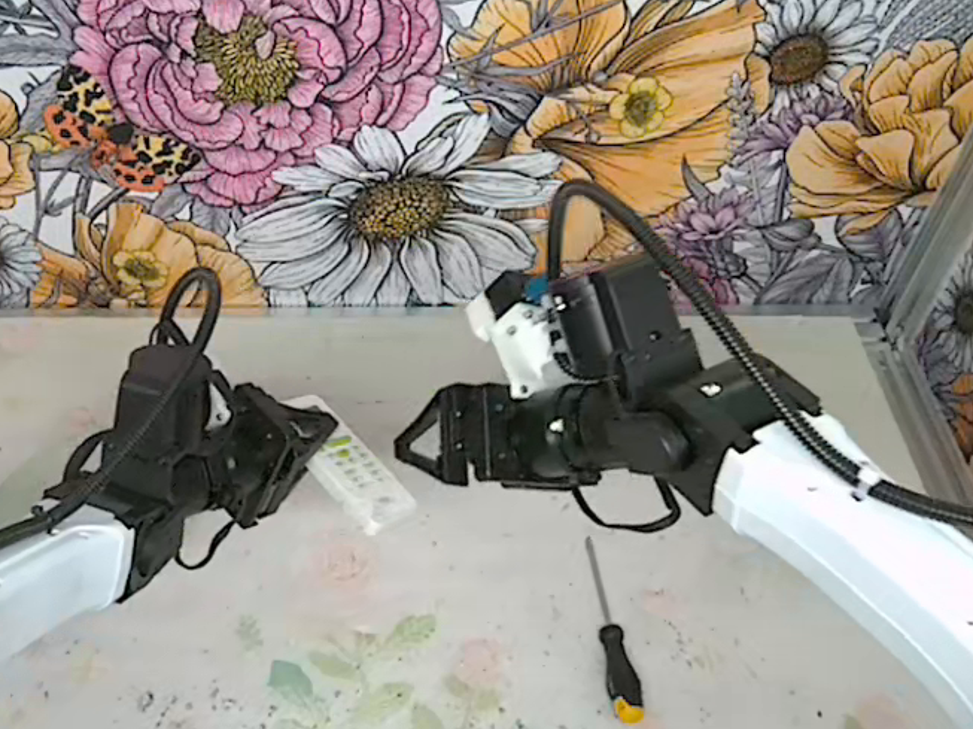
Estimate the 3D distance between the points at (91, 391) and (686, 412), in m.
0.716
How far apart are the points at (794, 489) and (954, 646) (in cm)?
10.1
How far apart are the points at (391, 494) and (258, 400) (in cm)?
13.4
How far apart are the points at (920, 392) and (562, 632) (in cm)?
55.5
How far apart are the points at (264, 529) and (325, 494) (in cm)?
5.5
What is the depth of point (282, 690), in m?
0.963
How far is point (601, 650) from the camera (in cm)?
98.0
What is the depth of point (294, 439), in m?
0.830
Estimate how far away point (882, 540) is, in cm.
52.7
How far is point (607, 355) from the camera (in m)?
0.668
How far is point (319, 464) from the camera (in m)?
0.890
